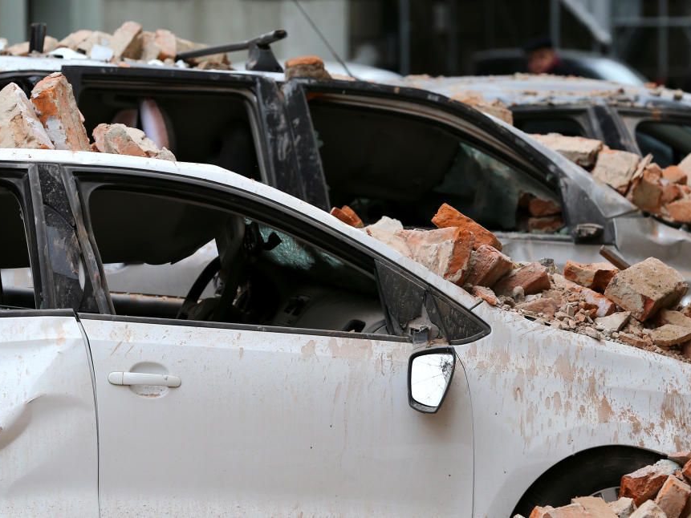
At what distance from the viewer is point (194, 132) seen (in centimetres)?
1124

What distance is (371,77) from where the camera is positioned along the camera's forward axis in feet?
73.1

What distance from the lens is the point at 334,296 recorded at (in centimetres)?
861

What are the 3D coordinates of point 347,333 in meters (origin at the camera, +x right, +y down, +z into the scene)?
(0.01, 0.23, 7.17)

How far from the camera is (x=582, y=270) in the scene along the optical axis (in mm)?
8721

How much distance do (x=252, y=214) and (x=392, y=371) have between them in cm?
71

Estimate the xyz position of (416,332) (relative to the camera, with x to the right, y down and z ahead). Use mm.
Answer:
(215, 224, 7212)

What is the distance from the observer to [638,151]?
13552mm

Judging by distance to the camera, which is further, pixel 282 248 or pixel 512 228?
pixel 512 228

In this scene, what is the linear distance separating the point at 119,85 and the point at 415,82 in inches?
203

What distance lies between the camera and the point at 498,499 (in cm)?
722

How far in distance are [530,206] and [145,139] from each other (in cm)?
354

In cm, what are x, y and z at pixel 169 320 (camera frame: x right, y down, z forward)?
(-51, 18, 689)

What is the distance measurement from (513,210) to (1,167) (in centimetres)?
508

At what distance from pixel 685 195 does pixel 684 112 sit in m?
2.03

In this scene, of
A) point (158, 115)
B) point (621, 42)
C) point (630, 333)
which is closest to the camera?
point (630, 333)

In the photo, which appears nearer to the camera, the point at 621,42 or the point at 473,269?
the point at 473,269

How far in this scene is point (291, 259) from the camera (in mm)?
8843

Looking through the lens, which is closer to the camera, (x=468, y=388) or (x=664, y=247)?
(x=468, y=388)

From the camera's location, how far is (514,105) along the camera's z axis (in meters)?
14.1

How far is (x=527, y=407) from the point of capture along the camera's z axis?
23.7ft

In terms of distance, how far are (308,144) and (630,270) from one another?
273cm

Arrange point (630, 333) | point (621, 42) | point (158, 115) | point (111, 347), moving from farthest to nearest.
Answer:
point (621, 42), point (158, 115), point (630, 333), point (111, 347)
